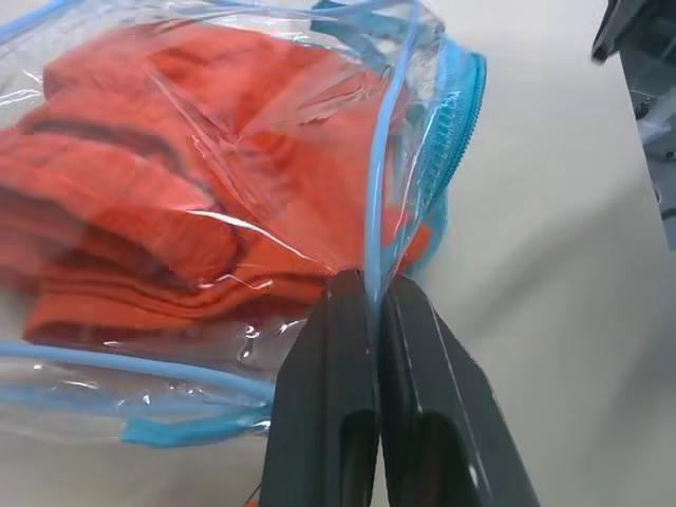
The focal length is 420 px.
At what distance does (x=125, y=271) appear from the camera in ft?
0.429

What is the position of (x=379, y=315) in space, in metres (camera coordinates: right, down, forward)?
(0.008, 0.011, 0.079)

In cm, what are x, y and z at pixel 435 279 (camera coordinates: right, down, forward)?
(4.5, 1.2, 19.4)

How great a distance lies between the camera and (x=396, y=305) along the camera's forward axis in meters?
0.076

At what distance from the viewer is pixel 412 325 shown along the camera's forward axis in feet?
0.233

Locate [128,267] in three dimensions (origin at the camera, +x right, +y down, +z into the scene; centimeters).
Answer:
(-6.6, 0.4, 13.1)

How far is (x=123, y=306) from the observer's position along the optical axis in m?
0.128

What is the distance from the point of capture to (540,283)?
203mm

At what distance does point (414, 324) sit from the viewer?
0.071 m

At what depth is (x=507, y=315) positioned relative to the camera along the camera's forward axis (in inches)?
7.45

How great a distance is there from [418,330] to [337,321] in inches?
0.54

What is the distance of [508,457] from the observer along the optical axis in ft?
0.183

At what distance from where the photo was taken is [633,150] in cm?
28.3
